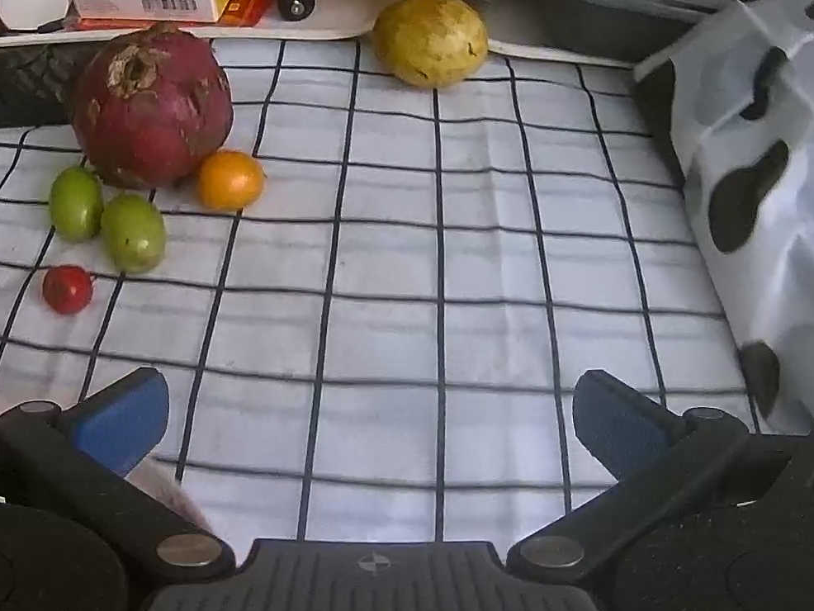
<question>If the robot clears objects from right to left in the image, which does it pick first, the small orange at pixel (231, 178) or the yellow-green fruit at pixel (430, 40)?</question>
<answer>The yellow-green fruit</answer>
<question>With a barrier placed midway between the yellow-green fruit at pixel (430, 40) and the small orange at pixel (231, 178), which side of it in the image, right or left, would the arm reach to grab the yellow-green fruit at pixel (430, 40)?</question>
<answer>Right</answer>
